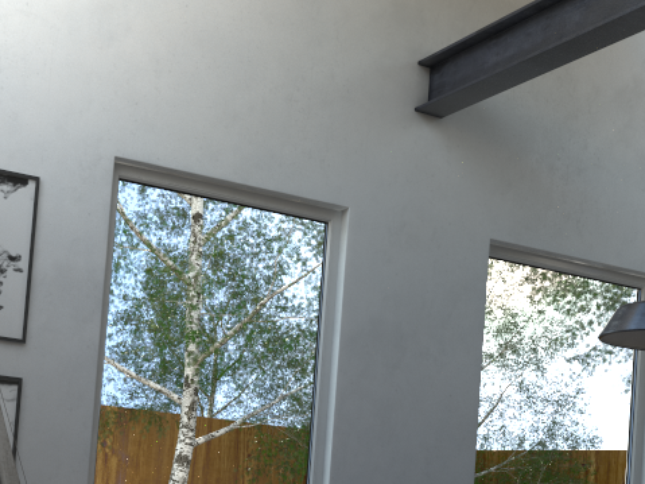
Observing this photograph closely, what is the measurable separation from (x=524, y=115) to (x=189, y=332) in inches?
72.2

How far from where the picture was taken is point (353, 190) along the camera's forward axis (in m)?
4.79

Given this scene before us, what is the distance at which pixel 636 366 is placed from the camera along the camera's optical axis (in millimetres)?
5495

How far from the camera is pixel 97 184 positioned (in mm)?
4257

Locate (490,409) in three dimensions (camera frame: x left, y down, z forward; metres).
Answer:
(-0.72, 0.71, 5.05)

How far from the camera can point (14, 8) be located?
422 cm

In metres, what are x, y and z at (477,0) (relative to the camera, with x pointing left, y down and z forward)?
(-0.66, -0.99, 5.24)

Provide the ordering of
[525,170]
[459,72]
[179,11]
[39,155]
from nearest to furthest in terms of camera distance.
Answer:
1. [39,155]
2. [179,11]
3. [459,72]
4. [525,170]

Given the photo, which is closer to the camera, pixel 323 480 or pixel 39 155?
pixel 39 155

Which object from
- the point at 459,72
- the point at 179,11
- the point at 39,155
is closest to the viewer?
the point at 39,155

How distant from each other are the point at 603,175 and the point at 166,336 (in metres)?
2.22

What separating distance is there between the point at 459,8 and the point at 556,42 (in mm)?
1000

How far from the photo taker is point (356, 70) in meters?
4.88

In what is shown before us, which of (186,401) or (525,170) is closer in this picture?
(186,401)

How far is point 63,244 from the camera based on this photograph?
416cm

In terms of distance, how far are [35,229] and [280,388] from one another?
1135 mm

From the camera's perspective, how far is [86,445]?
160 inches

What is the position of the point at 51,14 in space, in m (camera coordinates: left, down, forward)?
(0.94, -0.79, 4.28)

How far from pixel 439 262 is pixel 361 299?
0.42 meters

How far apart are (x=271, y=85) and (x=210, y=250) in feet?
2.22

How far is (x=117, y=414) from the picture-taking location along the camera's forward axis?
424 cm

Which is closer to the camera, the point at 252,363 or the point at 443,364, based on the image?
the point at 252,363

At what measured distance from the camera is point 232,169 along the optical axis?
179 inches
